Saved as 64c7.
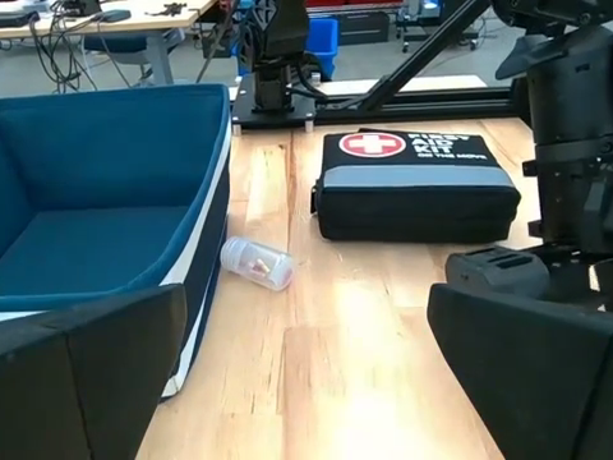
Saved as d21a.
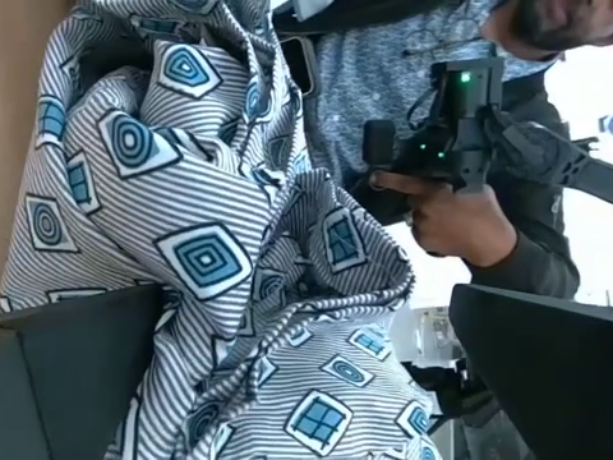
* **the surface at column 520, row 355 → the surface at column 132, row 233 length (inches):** 3.4
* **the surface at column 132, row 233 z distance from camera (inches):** 3.6
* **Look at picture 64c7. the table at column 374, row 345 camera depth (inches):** 12.5
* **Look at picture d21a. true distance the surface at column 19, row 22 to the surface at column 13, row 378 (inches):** 5.9
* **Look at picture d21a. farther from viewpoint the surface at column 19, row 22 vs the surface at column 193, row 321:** surface at column 19, row 22
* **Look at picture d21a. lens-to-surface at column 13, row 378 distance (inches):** 1.9
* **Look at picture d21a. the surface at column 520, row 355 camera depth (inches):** 3.4
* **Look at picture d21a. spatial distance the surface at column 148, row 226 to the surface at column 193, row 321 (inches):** 0.9
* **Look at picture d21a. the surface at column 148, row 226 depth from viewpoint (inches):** 3.6
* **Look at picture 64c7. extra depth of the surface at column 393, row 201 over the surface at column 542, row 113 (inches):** 5.0
